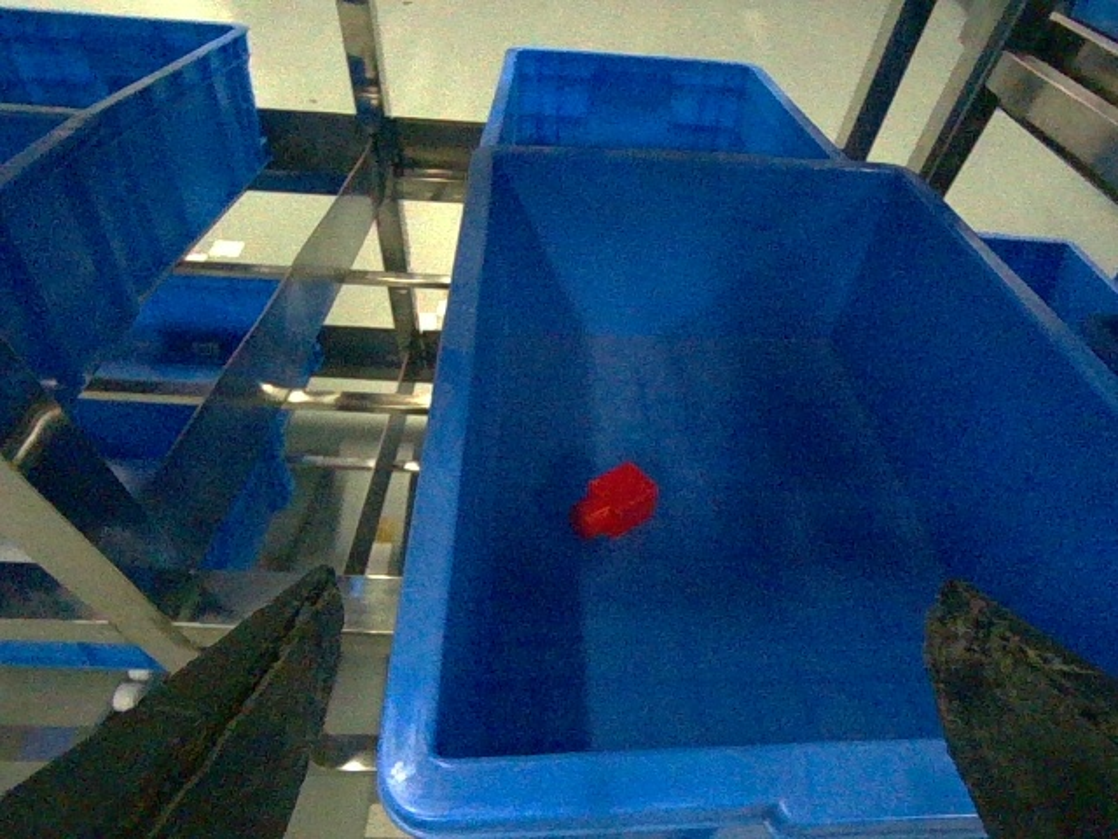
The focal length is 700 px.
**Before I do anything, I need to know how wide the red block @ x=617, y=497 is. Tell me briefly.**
Close to 4.4 cm.

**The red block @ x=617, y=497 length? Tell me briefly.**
It comes to about 6.4 cm.

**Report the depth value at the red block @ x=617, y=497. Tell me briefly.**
46.7 cm, roughly.

